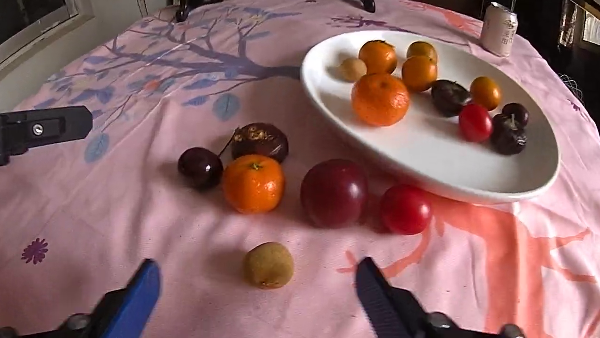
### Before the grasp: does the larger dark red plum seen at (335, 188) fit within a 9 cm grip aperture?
yes

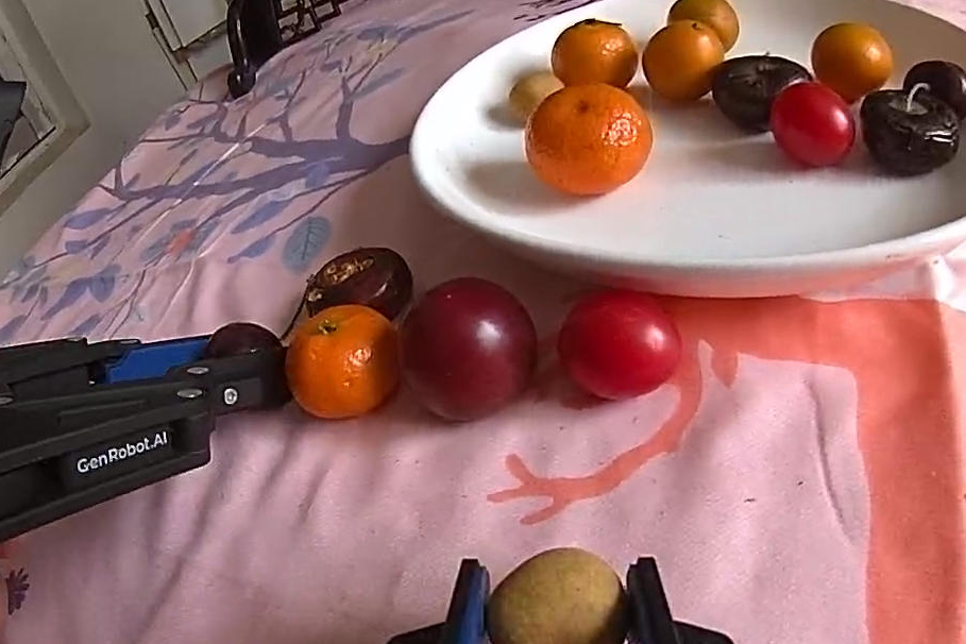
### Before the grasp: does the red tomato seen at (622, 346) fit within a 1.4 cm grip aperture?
no

